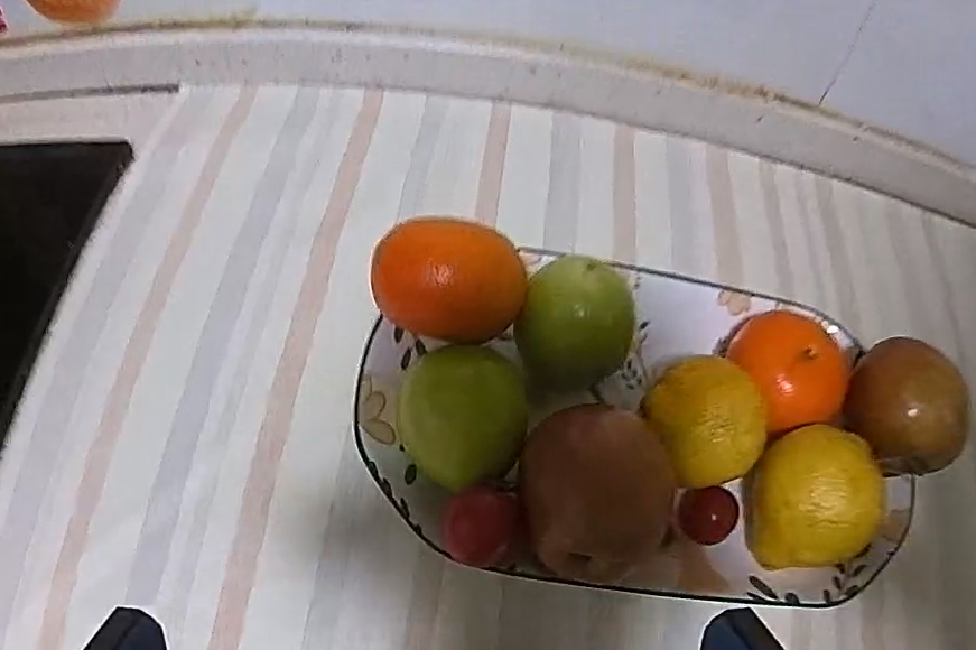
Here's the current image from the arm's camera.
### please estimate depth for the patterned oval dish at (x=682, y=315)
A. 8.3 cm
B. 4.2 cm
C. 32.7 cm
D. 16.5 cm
C. 32.7 cm

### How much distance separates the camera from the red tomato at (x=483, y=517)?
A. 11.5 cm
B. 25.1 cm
B. 25.1 cm

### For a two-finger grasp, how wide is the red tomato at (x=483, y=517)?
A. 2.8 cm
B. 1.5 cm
A. 2.8 cm

